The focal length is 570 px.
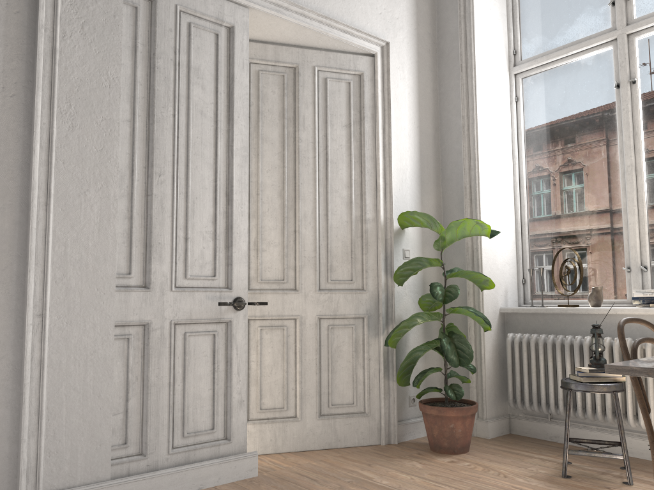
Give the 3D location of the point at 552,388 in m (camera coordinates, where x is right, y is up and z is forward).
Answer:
(1.53, -0.95, 3.85)

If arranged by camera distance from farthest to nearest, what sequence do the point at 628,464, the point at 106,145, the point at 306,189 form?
the point at 306,189 → the point at 628,464 → the point at 106,145

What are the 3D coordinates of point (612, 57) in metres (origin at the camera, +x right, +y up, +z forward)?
(2.05, 1.38, 4.06)

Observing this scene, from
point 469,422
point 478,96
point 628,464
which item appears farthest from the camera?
point 478,96

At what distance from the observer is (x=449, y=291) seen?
3.68 meters

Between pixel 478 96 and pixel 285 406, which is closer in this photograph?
pixel 285 406

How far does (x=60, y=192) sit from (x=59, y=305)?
0.54 meters

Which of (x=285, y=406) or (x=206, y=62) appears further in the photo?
(x=285, y=406)

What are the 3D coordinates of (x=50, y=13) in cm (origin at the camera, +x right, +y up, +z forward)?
(-134, 115, 274)

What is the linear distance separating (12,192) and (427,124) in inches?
120

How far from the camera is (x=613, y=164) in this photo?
4.02m

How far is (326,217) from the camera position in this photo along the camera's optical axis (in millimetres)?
3993

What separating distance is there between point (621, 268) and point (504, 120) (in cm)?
146

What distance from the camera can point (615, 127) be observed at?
4.02 m

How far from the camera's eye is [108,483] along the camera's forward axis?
8.95ft

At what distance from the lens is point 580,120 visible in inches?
166

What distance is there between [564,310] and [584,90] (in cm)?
165

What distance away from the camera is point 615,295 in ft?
13.0

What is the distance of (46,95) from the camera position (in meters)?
2.70

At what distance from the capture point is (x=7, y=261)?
8.35 ft

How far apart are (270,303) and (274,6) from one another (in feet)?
6.33

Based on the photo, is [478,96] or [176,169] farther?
[478,96]

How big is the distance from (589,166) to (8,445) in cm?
400
